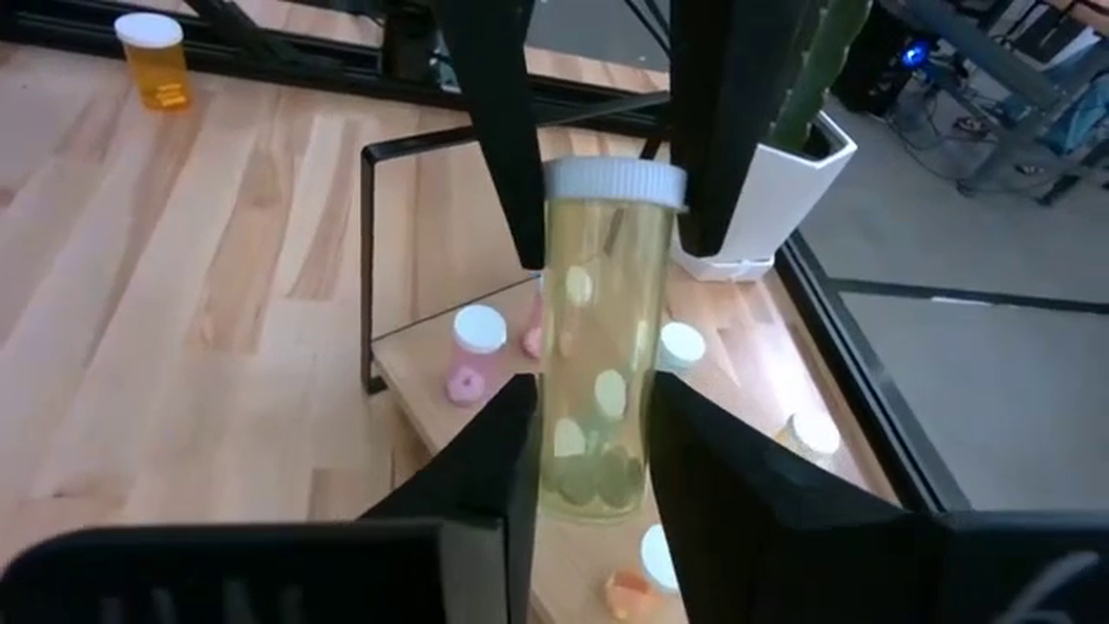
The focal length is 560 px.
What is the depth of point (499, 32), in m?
0.078
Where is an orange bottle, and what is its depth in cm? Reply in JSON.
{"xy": [155, 56], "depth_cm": 45.2}
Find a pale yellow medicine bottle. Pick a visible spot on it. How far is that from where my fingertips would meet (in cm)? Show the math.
Where the fingertips would meet: at (603, 403), depth ~ 10.9 cm
Pale yellow medicine bottle: at (596, 330), depth ~ 9.2 cm
Forward = object depth - fingertip depth = 9.2 - 10.9 = -1.7 cm
Right of the fingertips ~ -0.3 cm
Down from the fingertips ~ -1.5 cm
Distance = sqrt(forward**2 + right**2 + down**2) = sqrt((-1.7)**2 + (-0.3)**2 + (-1.5)**2) = 2.3 cm
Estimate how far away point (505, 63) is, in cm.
8.0
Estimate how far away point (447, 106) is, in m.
0.600
